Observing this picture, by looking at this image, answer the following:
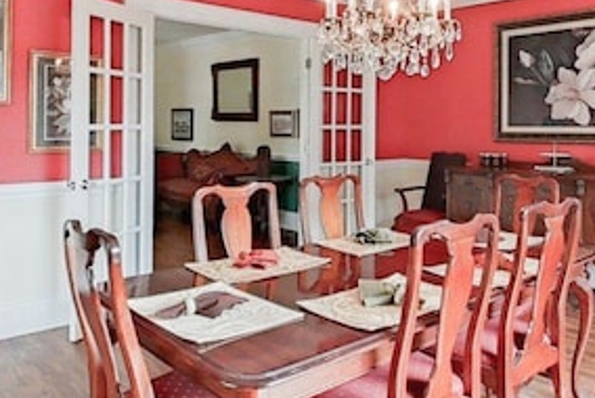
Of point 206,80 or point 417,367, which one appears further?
point 206,80

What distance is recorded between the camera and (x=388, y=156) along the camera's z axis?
592cm

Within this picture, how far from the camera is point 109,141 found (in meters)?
3.98

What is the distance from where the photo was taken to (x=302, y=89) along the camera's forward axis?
5.10 metres

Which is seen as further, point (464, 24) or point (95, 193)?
point (464, 24)

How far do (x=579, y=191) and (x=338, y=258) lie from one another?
2062mm

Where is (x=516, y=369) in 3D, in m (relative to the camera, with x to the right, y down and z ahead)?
(0.75, 0.58, 2.08)

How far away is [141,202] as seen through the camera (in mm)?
4176

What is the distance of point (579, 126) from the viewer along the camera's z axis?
4.29m

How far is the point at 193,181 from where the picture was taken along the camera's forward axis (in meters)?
7.40

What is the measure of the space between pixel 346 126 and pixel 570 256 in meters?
3.31

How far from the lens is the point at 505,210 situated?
4170mm

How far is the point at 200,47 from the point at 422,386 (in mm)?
6883

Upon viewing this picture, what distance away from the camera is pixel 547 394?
110 inches

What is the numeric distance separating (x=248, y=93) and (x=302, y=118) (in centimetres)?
235

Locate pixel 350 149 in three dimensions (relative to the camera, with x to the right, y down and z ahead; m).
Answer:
(0.48, -0.44, 5.34)

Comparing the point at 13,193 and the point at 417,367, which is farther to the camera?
the point at 13,193

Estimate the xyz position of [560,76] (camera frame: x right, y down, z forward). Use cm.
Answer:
(200, -93, 435)

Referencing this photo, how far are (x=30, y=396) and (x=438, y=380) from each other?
6.93ft

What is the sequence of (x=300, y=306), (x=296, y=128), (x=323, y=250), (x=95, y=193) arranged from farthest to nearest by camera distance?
(x=296, y=128), (x=95, y=193), (x=323, y=250), (x=300, y=306)

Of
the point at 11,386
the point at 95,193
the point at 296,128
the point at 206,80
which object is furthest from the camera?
the point at 206,80

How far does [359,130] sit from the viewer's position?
17.6ft

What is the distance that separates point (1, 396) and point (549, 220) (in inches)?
102
